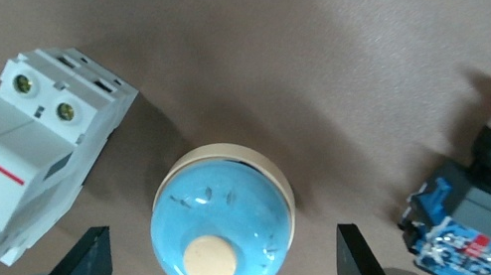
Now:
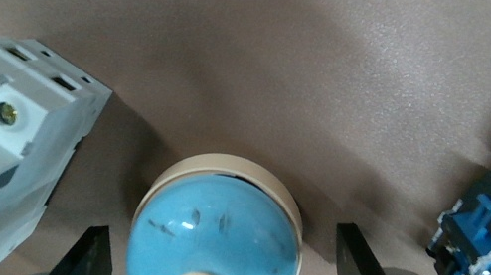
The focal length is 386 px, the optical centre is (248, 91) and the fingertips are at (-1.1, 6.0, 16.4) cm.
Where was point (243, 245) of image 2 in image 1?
[246, 216]
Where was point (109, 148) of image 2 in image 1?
[135, 138]
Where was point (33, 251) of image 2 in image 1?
[69, 224]
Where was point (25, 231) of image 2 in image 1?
[65, 207]
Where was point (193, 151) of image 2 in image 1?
[205, 140]
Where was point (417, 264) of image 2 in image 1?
[390, 236]
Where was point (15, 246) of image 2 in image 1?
[57, 219]
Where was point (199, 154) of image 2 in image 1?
[210, 143]
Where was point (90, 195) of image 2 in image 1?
[119, 176]
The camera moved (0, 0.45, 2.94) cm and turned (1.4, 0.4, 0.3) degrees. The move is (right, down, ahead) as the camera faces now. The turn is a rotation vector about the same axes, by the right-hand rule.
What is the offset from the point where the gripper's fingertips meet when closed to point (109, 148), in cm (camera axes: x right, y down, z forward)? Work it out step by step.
Match in image 1: (135, 138)
Lens distortion: small
With the camera's turn undone = (135, 138) rotated by (-1.4, -0.4, -0.3) degrees = (132, 148)
Parallax in x = 132 − 109 = 23 px
Pixels from centre = 132 − 248 = -116 px
Depth = (focal length × move right − pixels from centre × move ahead) / parallax = (386 × 0 − (-116) × 2.94) / 23 = (0 − (-341.04)) / 23 = 341.04 / 23 = 14.8 cm
Right of the camera = (x − centre x) × depth / focal length = (109 − 248) × 14.8 / 386 = -5.3 cm
Down from the camera = (y − centre y) × depth / focal length = (148 − 91) × 14.8 / 386 = 2.2 cm
From the fingertips = (right, down, depth) − fingertips = (-5.3, 2.2, 14.8) − (-1.1, 6.0, 16.4) = (-4.2, -3.8, -1.6) cm
Would closing now pinch that exact spot? no
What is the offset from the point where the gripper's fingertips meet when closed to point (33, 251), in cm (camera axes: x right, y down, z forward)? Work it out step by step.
Match in image 1: (69, 224)
Lens distortion: small
With the camera's turn undone = (69, 224) rotated by (-1.4, -0.4, -0.3) degrees = (65, 236)
Parallax in x = 65 − 33 = 32 px
Pixels from centre = 65 − 248 = -183 px
Depth = (focal length × move right − pixels from centre × move ahead) / parallax = (386 × 0 − (-183) × 2.94) / 32 = (0 − (-538.02)) / 32 = 538.02 / 32 = 16.8 cm
Right of the camera ≈ -9.5 cm
Down from the camera ≈ 7.1 cm
From the fingertips = (right, down, depth) − fingertips = (-9.5, 7.1, 16.8) − (-1.1, 6.0, 16.4) = (-8.4, 1.1, 0.4) cm
Would closing now pinch that exact spot? no
